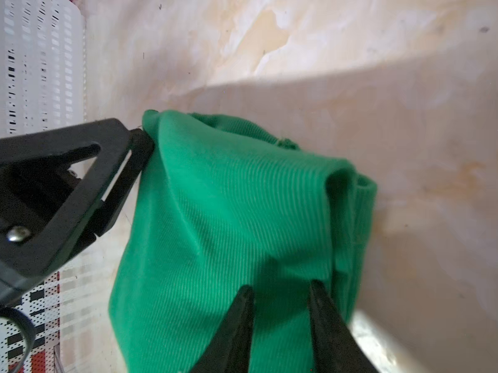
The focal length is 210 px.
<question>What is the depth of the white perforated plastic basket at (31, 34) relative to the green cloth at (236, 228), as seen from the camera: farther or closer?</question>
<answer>Farther.</answer>
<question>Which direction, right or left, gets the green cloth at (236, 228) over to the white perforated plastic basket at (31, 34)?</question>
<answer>Left.</answer>
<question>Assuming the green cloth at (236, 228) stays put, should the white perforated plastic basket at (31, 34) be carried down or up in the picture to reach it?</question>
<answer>Down.</answer>
